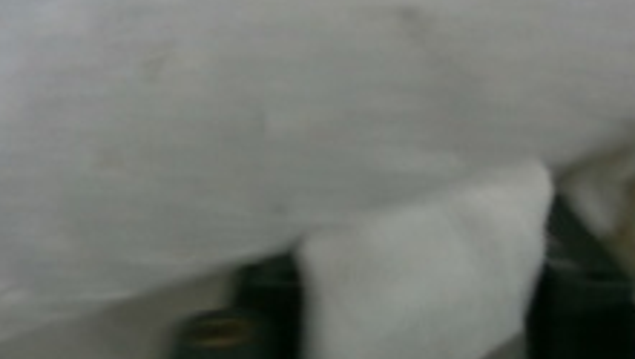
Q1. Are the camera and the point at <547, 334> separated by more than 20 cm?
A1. no

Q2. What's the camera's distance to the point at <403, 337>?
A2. roughly 8.4 cm

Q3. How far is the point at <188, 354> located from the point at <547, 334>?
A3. roughly 4.7 cm

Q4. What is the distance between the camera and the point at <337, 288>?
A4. roughly 8.6 cm

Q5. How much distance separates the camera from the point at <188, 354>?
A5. roughly 7.3 cm

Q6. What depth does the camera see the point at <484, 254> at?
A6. roughly 8.6 cm

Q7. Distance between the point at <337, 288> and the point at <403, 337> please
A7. roughly 1.1 cm

